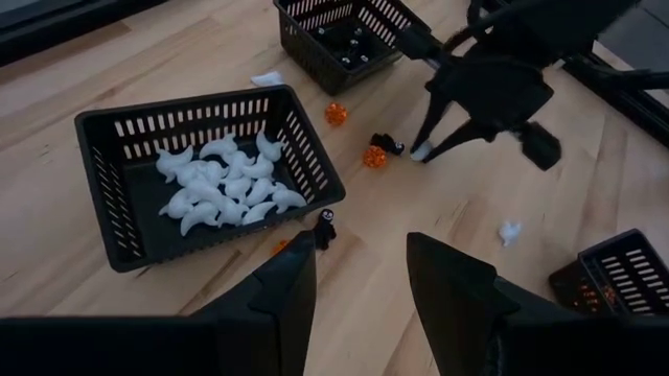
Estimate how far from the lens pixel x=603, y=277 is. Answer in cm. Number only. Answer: 36.6
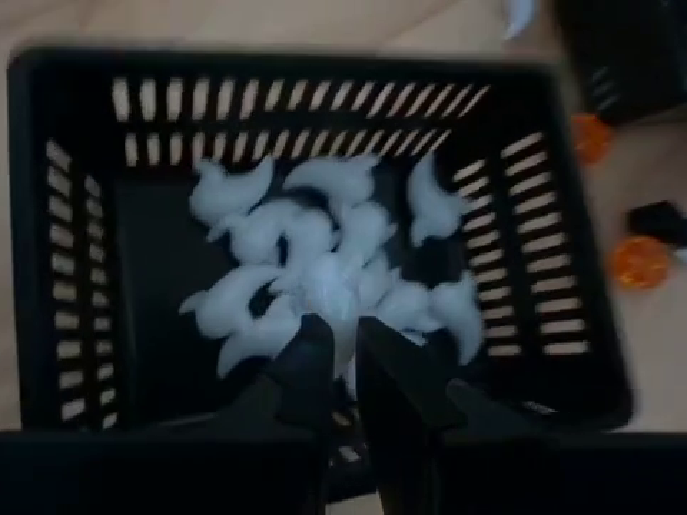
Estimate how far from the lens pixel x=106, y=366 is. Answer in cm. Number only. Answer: 12.6
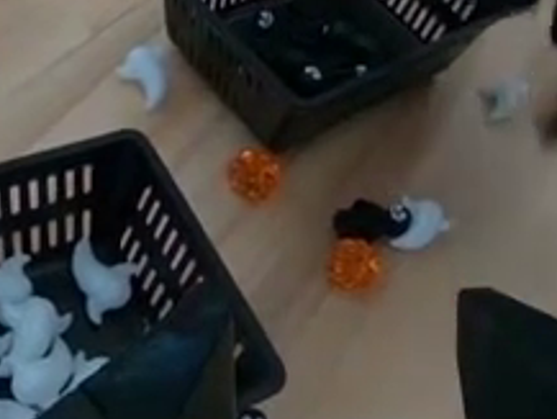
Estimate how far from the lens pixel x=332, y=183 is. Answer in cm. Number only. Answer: 39.0
